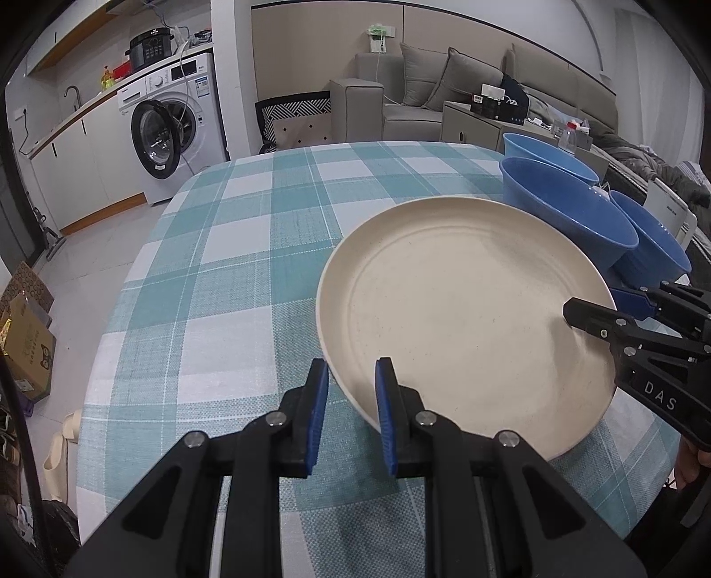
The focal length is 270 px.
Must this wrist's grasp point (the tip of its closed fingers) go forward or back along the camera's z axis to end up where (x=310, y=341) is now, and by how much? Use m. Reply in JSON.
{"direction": "forward", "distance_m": 0.058}

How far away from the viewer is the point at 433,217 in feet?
0.70

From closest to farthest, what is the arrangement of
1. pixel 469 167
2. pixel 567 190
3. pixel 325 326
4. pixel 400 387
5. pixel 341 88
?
pixel 400 387 < pixel 325 326 < pixel 567 190 < pixel 469 167 < pixel 341 88

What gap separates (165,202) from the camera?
1371 mm

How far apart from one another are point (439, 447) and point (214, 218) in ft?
1.14

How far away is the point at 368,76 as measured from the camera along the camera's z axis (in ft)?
4.52

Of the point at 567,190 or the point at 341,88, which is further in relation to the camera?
the point at 341,88

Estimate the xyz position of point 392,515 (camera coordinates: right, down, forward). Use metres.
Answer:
(0.021, 0.117, 0.109)

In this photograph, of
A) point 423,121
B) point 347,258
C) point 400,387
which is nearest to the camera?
point 400,387

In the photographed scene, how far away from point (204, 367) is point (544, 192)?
391 millimetres

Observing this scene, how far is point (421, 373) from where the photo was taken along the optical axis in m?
0.15

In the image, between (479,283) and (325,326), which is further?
(479,283)

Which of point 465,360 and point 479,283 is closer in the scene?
point 465,360

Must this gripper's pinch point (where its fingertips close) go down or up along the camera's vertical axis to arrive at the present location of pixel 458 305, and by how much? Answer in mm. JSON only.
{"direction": "up", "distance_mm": 28}

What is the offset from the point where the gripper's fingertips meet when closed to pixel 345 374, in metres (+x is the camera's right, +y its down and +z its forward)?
(-0.004, 0.007, 0.012)

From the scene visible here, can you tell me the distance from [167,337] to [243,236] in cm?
13.8

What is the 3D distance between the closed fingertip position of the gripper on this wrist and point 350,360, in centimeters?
2.2

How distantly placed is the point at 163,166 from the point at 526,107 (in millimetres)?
2084

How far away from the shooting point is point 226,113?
112.1cm

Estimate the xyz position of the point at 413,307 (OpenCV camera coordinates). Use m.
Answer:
(0.039, 0.007, 0.175)

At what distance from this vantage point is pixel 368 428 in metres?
0.15

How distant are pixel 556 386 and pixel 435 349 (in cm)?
8.7

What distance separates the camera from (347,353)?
0.15 meters

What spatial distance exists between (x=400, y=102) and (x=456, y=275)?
186.1 cm

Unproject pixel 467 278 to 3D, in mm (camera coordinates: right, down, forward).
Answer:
(85, -13, 191)

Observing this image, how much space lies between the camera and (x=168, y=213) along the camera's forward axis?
0.33 meters

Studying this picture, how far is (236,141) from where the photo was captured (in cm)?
126.1
